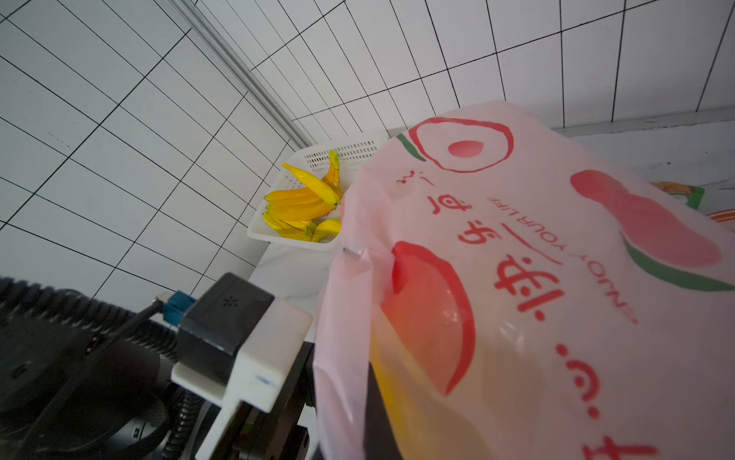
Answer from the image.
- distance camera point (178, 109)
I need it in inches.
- Approximately 24.8in.
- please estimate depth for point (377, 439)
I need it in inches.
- Approximately 2.4in.
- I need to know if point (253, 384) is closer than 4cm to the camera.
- no
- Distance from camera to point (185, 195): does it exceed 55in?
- no
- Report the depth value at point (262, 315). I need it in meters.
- Approximately 0.110m.
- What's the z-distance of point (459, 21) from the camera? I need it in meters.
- Somewhere near 0.382m.
